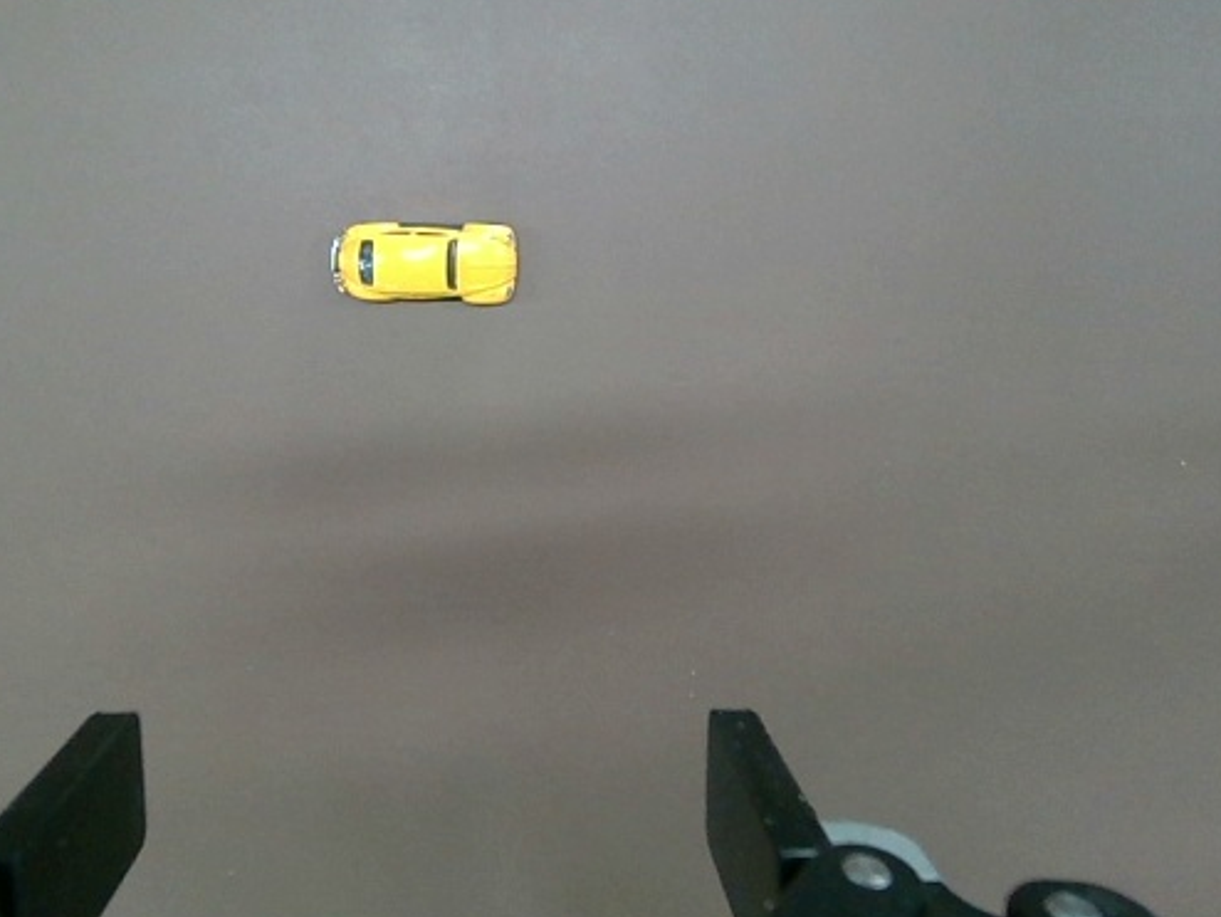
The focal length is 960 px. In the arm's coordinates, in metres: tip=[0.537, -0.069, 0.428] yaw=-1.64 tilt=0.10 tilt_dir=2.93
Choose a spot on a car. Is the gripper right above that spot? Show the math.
Car: at (423, 260)
Spot straight below the gripper: (482, 341)
Offset right in the picture ≈ -0.032 m
Offset up in the picture ≈ 0.053 m
Picture right, in the arm's axes = (cos(yaw), sin(yaw)) = (cos(-1.64), sin(-1.64)) = (-0.069, -0.998)
Picture up, in the arm's axes = (-sin(yaw), cos(yaw)) = (0.998, -0.069)
Move = offset right × picture right + offset up × picture up = -0.032 × (-0.069, -0.998) + 0.053 × (0.998, -0.069) = (0.055, 0.028) m
Target = tip + move = (0.537, -0.069) + (0.055, 0.028) = (0.592, -0.041) m
Length of the move = √(0.055² + 0.028²) = 0.062 m
Lined up (within 0.02 m)? 0.062 ≥ 0.02, so no
